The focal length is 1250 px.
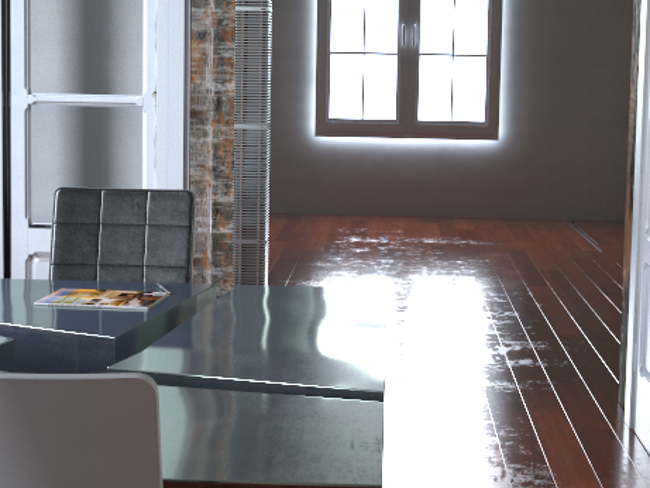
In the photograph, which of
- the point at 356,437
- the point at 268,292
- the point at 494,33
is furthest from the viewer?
the point at 494,33

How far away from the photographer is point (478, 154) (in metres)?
10.8

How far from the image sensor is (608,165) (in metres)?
10.7

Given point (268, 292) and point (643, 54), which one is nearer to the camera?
point (268, 292)

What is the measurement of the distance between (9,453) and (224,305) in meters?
1.77

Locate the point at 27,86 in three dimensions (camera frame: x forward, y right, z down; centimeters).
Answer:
(432, -103, -54)

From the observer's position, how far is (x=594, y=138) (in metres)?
10.7

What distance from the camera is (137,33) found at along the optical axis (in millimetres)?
4613

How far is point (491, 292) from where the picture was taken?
7270 millimetres

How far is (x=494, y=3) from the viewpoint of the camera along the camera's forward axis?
34.3 feet

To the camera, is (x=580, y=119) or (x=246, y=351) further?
(x=580, y=119)

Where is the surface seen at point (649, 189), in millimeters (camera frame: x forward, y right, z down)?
(4369, 1143, -192)

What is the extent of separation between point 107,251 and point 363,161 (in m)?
7.18

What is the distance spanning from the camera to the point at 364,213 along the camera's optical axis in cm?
1091

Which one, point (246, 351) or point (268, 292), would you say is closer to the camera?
point (246, 351)

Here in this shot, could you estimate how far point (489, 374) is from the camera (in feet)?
17.6

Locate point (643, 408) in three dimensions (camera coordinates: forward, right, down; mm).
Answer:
(4375, 1115, 573)

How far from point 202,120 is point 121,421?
2794 millimetres

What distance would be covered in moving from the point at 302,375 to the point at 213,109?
185 centimetres

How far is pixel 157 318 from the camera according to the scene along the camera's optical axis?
3.21m

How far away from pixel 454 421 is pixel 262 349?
1952mm

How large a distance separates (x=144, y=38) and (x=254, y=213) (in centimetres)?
71

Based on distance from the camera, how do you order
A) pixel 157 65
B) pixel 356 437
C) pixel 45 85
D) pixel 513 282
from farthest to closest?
pixel 513 282 → pixel 45 85 → pixel 157 65 → pixel 356 437
